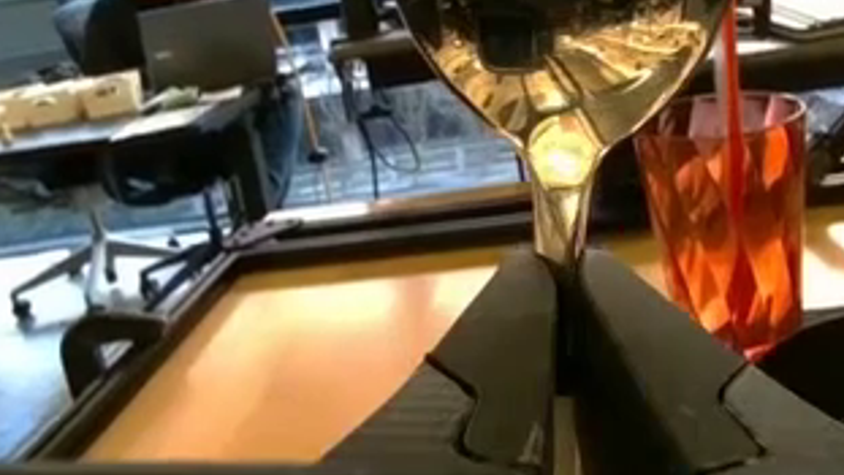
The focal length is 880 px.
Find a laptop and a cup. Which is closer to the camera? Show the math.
Laptop: at (204, 36), depth ≈ 238.2 cm
Cup: at (734, 240), depth ≈ 45.5 cm
Comparison: 45.5 < 238.2
Closer: cup
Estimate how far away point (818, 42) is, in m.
1.024
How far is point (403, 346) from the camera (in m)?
0.624
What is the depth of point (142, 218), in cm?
345.2
